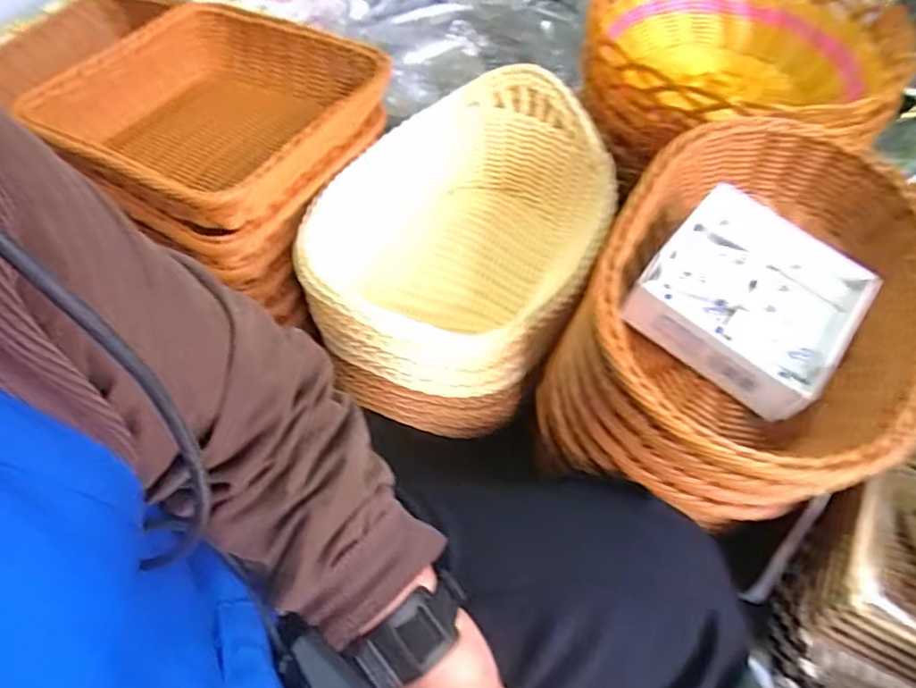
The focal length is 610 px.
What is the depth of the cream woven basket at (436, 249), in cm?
54.0
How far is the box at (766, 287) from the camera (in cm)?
39.6
